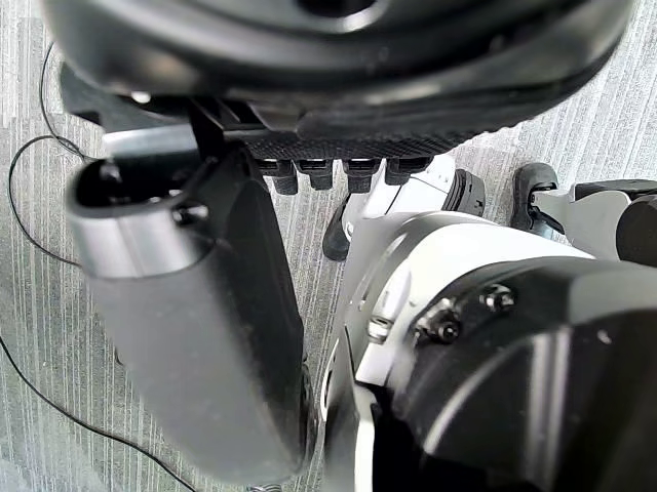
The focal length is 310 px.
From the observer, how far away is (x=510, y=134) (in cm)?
55.1

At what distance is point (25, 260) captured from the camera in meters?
0.711

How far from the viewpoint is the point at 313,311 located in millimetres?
654

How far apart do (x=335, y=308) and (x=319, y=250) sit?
12.6cm

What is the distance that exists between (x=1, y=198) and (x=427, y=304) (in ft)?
3.247

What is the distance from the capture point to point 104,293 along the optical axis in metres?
0.045

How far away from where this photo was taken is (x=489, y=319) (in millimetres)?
75

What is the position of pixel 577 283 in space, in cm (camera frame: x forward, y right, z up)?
(6.9, 5.4, -0.8)

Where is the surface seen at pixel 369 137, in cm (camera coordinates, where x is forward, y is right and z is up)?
(6.6, 0.8, 2.4)

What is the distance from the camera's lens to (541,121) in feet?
1.775

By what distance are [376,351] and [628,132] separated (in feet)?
2.265

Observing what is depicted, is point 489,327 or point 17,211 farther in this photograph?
point 17,211

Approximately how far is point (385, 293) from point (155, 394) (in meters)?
0.078

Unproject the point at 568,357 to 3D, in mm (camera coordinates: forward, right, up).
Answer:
(62, 47, -22)

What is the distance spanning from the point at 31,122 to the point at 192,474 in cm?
88.0

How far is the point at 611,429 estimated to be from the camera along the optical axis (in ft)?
0.202

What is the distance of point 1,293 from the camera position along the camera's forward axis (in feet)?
2.417

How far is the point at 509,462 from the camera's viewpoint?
2.68 inches

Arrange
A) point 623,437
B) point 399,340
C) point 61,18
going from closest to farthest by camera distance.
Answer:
point 61,18 → point 623,437 → point 399,340

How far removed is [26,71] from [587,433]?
0.984 m

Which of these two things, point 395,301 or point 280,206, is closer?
point 395,301

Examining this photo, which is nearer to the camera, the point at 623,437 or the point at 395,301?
the point at 623,437

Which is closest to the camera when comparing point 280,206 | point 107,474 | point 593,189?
point 593,189
